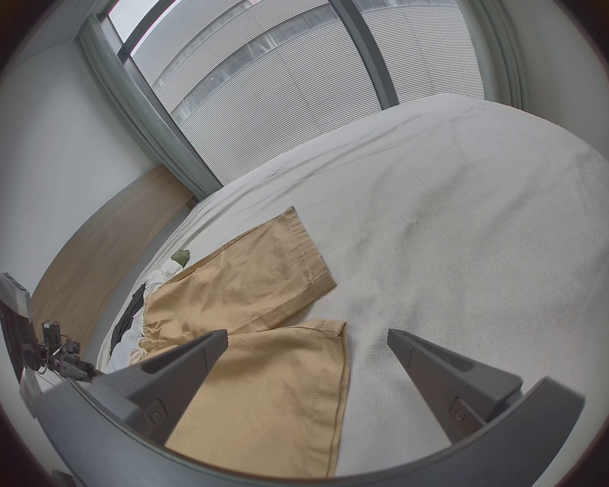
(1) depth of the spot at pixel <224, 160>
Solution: approximately 119.7 cm
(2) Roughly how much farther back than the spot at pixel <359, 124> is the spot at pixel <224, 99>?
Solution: approximately 20.8 cm
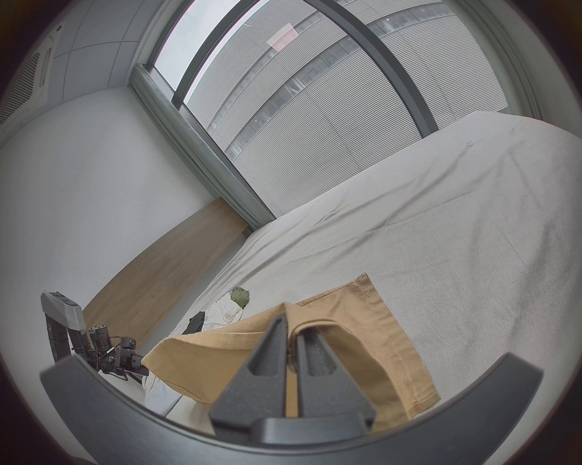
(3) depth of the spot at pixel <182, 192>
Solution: approximately 120.1 cm
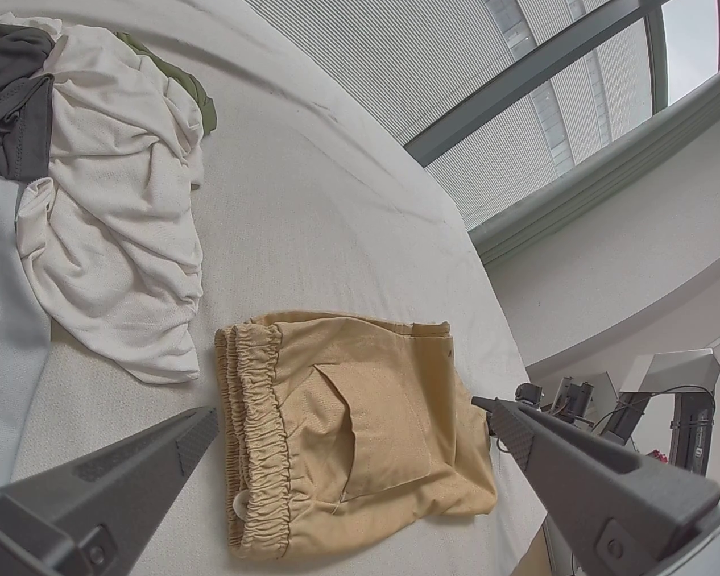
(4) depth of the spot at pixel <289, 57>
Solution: approximately 63.1 cm
